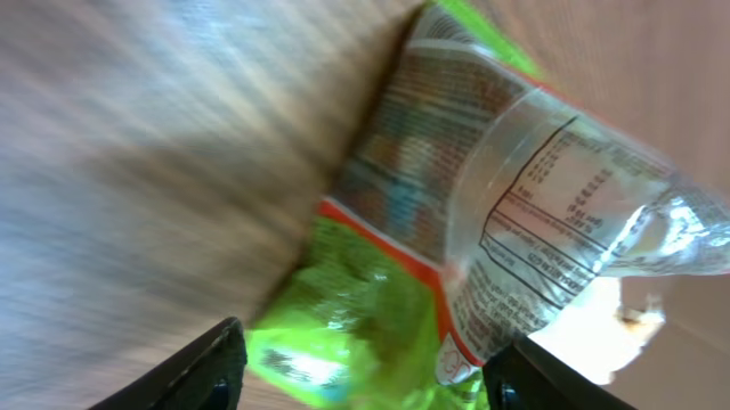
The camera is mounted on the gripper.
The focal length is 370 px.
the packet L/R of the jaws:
right
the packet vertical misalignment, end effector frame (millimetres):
34 up
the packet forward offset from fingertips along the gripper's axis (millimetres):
16
